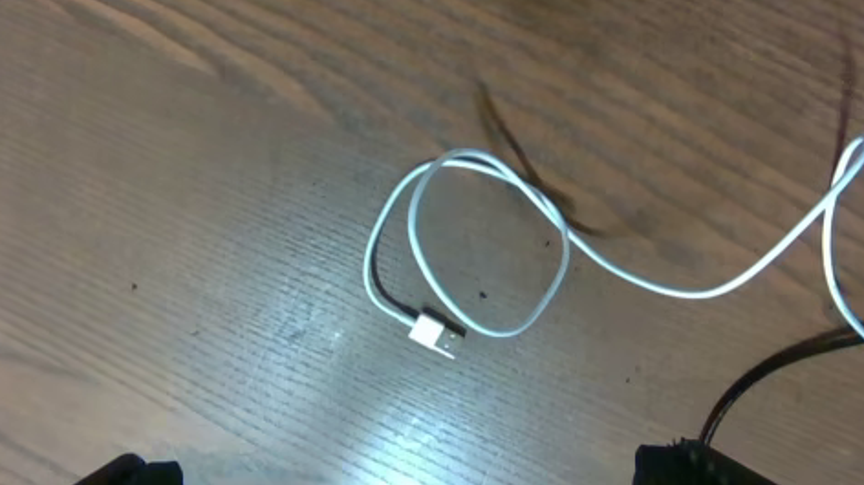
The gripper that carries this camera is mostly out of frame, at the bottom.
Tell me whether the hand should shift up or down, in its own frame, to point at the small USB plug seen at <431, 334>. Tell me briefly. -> It's down in the gripper's frame.
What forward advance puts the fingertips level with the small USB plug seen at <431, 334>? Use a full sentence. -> The remaining forward travel before the fingers are even with the small USB plug seen at <431, 334> is 7.0 in.
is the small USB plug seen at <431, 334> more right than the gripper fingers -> yes
